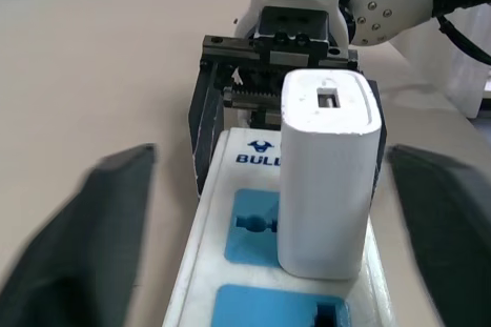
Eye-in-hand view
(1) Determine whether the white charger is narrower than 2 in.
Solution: Yes.
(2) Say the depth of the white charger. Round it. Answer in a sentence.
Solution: The camera is separated from the white charger by 4 in.
